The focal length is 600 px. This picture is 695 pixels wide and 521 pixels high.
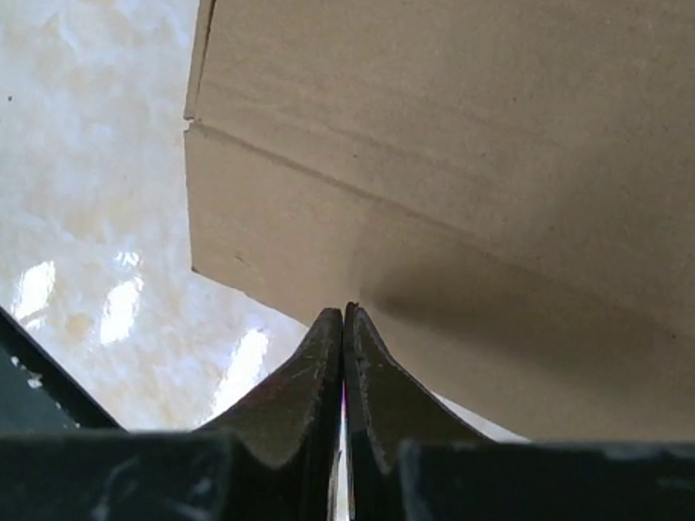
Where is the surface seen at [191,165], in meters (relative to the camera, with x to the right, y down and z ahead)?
(-0.044, -0.027, 0.169)

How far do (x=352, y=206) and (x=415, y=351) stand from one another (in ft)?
0.13

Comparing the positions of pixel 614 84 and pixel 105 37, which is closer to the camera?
pixel 614 84

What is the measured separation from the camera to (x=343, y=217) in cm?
14.7

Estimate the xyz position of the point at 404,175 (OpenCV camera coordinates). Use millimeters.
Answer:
(13, -19, 134)

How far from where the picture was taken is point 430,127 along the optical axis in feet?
0.42

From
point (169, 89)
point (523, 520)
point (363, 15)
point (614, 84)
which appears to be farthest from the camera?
point (169, 89)

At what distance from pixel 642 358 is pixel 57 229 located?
265 mm

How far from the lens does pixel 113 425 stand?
11.79 inches

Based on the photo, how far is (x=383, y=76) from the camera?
13.2cm

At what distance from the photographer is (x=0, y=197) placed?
1.015 feet

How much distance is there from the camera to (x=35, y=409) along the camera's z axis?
12.90 inches

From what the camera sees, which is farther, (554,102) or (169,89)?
(169,89)

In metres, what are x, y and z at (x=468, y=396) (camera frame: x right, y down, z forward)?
(0.031, 0.034, 0.151)

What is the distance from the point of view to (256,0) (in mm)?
145

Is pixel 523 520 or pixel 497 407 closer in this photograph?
pixel 523 520

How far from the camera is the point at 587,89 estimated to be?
0.11 metres

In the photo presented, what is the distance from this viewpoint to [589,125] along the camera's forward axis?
4.41 inches

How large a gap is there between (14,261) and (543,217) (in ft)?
0.95

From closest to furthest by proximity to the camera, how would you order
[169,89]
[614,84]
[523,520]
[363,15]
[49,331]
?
[523,520]
[614,84]
[363,15]
[169,89]
[49,331]

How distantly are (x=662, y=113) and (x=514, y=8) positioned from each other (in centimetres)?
3.5

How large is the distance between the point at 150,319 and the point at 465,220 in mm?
183

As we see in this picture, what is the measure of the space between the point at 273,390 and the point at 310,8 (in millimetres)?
91
